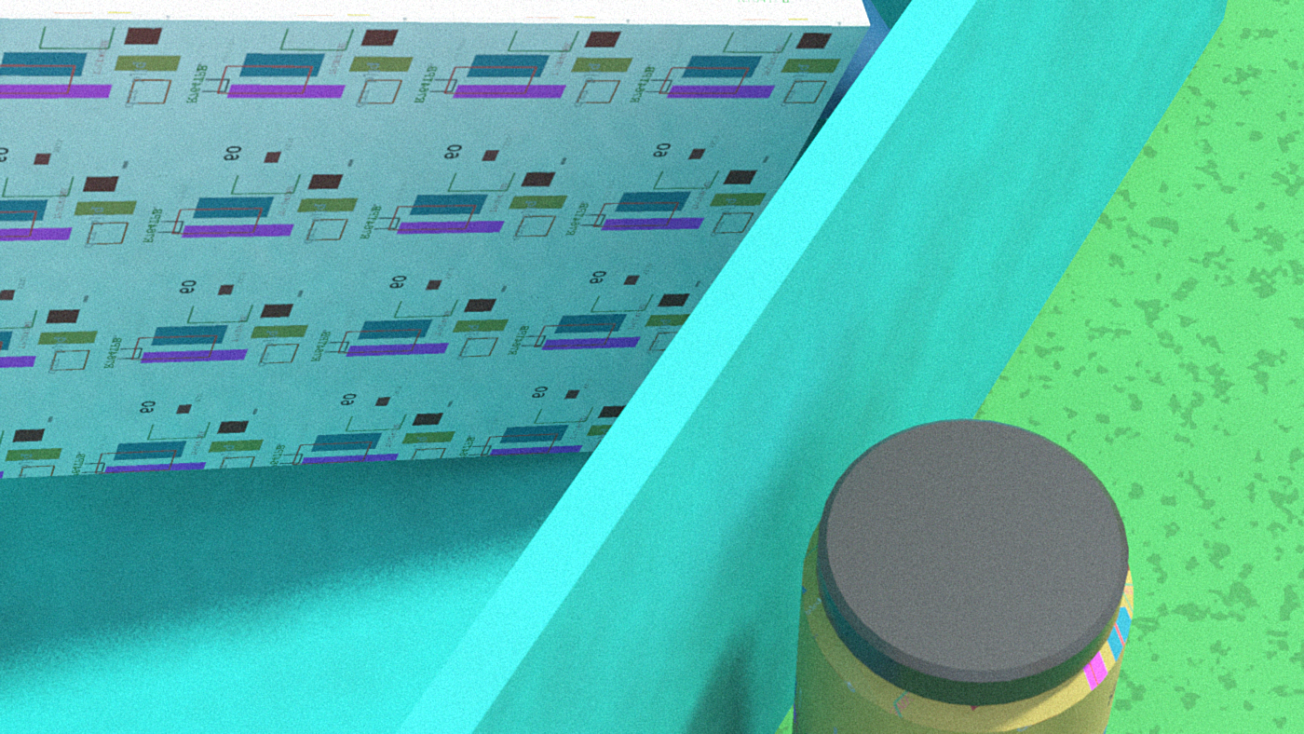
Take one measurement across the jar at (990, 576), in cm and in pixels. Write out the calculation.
Real size ≈ 7.8 cm
Opposite edges: (802, 576), (1130, 576)
Size in pixels = 1130 - 802 = 328 px
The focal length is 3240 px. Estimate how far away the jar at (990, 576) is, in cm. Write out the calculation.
Distance from the camera = focal length * real size / size in pixels = 3240 * 7.8 / 328 = 77.0 cm
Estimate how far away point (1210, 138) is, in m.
1.02
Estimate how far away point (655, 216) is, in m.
0.85
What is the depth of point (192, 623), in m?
0.92
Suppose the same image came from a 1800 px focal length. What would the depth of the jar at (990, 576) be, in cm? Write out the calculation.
Distance from the camera = focal length * real size / size in pixels = 1800 * 7.8 / 328 = 42.8 cm
